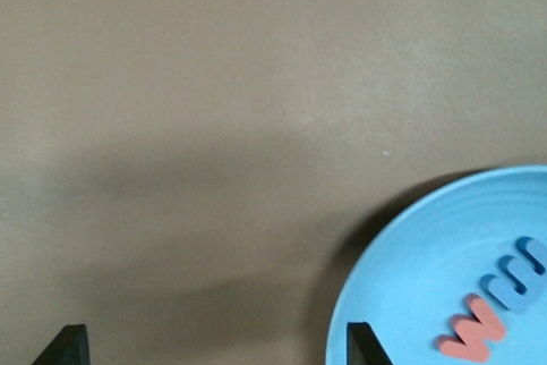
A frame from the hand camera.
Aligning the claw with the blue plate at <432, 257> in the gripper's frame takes 109 millimetres right and 6 millimetres up.
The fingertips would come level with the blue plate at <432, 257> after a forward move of 65 millimetres.
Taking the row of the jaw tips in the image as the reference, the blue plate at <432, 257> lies above it.
